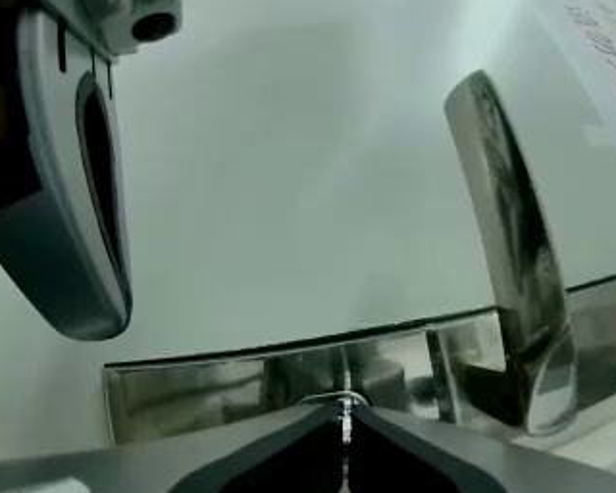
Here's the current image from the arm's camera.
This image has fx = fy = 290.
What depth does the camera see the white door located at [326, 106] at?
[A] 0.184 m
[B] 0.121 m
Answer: A
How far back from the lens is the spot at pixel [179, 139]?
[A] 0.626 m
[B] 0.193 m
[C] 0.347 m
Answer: B
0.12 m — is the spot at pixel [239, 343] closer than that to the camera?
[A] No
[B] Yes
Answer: A
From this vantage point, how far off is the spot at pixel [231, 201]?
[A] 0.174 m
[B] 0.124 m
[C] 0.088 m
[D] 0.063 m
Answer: A
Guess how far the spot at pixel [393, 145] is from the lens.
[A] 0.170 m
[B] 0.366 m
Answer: A
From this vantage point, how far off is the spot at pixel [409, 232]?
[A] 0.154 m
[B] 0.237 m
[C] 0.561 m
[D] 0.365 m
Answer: A
